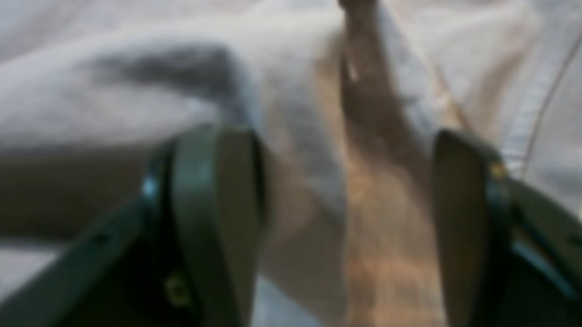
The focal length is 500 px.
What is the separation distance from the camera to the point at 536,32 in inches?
6.44

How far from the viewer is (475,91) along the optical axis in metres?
0.161

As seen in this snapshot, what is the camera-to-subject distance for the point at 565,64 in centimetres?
16.1

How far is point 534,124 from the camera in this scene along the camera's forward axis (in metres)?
0.159

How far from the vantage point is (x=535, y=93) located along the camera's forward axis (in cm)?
16.0

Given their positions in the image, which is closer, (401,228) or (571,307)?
(571,307)

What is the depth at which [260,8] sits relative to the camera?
160 millimetres

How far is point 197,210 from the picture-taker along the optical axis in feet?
0.274

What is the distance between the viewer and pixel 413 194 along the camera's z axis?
6.11 inches

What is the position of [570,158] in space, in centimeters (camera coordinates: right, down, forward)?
(9.2, -0.2, 15.7)

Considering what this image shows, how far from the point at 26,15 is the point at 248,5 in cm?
6.8

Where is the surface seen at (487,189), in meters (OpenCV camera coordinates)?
(0.034, 0.005, 0.083)

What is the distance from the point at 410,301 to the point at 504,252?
8.0cm

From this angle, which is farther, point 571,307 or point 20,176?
point 20,176

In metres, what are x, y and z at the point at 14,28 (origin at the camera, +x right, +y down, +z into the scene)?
(-0.085, -0.041, 0.169)

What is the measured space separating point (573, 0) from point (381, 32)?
0.077m

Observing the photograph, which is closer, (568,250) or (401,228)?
(568,250)

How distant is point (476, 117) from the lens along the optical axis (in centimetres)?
16.0

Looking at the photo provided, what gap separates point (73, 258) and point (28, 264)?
0.078 metres

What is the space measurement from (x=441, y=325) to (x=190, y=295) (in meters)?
0.096
